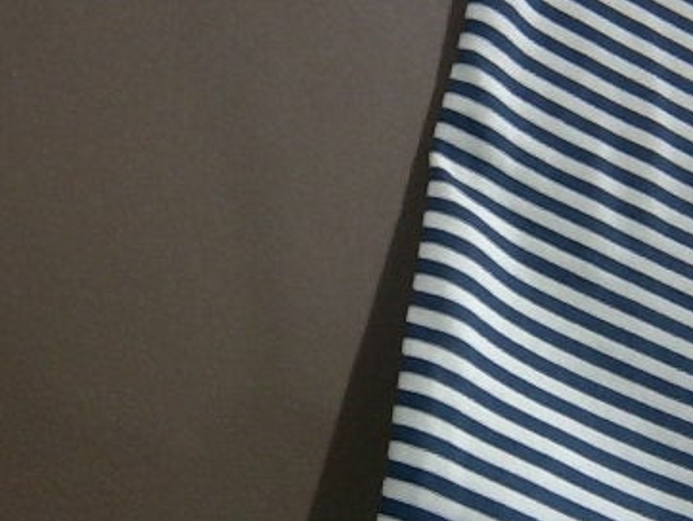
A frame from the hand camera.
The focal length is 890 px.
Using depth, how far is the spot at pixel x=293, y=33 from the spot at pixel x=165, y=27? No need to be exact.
I get 1 inch.
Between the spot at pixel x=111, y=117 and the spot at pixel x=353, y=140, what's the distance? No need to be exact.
Roughly 2 inches.
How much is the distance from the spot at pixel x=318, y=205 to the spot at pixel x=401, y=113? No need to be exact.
Around 1 inch, point to point.
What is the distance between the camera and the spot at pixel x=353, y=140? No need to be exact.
Estimated at 7 inches.
